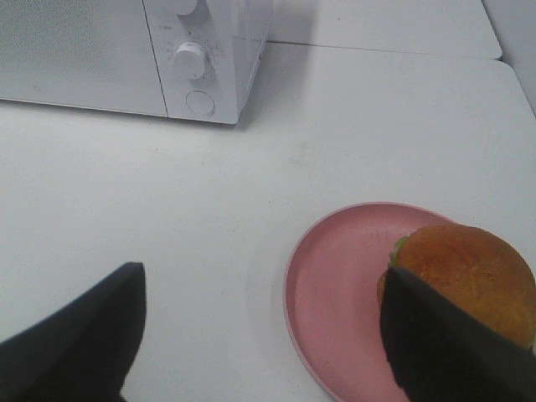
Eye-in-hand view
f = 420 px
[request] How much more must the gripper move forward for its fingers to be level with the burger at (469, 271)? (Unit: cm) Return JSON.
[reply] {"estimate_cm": 12.6}
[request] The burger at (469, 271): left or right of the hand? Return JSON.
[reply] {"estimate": "right"}
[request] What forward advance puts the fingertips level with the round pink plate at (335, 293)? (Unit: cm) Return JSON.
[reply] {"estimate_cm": 21.7}
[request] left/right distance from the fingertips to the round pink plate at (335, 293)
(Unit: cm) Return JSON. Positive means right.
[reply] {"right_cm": 6.5}
